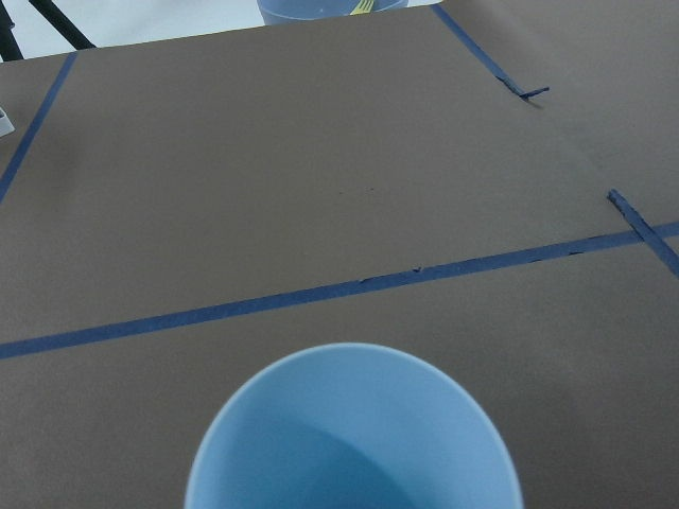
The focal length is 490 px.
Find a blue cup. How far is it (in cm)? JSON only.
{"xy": [345, 424], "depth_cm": 16.6}
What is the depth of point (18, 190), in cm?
35.3
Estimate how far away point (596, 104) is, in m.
0.384
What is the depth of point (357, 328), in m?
0.249
